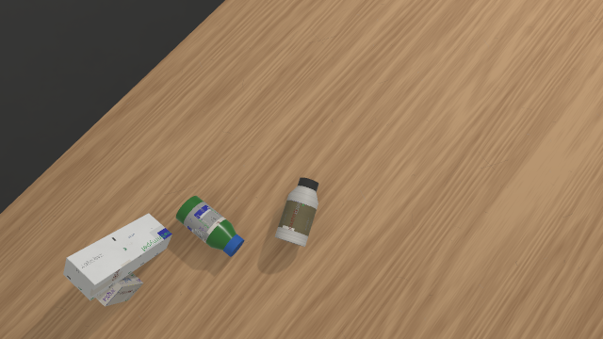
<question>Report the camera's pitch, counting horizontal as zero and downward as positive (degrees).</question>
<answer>76</answer>
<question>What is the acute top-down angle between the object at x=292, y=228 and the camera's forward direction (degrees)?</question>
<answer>18</answer>
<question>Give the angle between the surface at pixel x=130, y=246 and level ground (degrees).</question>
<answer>48</answer>
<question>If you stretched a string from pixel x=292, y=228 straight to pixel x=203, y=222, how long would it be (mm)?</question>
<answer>123</answer>
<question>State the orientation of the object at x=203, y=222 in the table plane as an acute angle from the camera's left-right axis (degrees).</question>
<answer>37</answer>
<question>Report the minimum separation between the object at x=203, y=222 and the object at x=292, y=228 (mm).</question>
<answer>44</answer>
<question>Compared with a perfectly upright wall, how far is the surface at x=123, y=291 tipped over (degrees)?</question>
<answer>1</answer>
